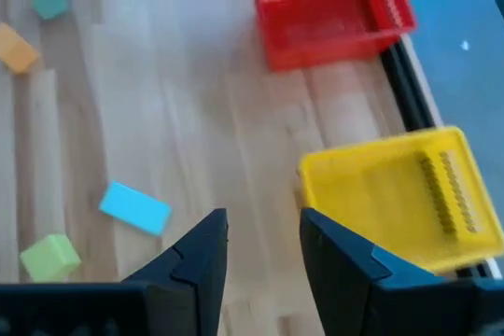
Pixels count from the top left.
Measuring how far the blue block seen at column 134, row 207 is from the orange block seen at column 11, row 47, with the tape's end hooked on the orange block seen at column 11, row 47, which way does the tape run across the photo: right or left?
Answer: Right.
If this photo were rotated 90 degrees clockwise, would the blue block seen at column 134, row 207 end up nearer the top or bottom?
Answer: Top.
On a round trip from its current spot to the orange block seen at column 11, row 47 and back, does the gripper's return leg head left in the camera view?
Answer: No.
Suppose the green block seen at column 50, row 254 and a cup placed at the exact middle of the image trade positions. Which way does the cup travel, right or left?
Answer: Left.
